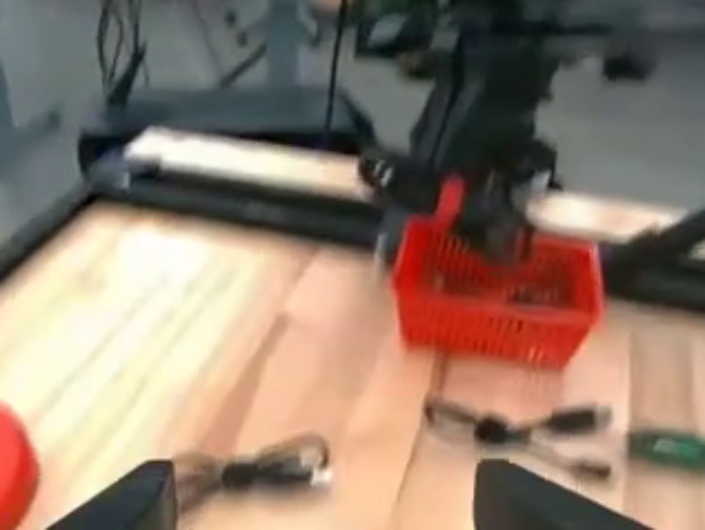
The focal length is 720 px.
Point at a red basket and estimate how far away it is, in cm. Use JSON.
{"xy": [514, 310], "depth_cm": 52.3}
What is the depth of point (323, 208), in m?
0.725
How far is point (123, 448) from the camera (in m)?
0.497
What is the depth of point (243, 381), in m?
0.548
